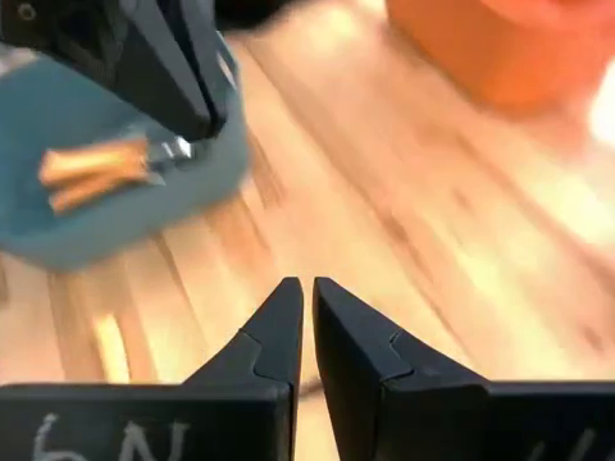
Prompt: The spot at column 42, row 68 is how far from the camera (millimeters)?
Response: 390mm

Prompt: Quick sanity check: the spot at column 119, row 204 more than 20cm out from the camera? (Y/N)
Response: Y

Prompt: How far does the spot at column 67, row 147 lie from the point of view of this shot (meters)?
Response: 0.461m

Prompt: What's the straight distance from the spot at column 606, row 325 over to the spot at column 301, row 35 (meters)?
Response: 0.449m

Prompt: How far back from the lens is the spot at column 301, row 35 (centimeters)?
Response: 53.8cm

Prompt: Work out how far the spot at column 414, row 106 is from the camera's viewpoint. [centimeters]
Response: 45.1cm

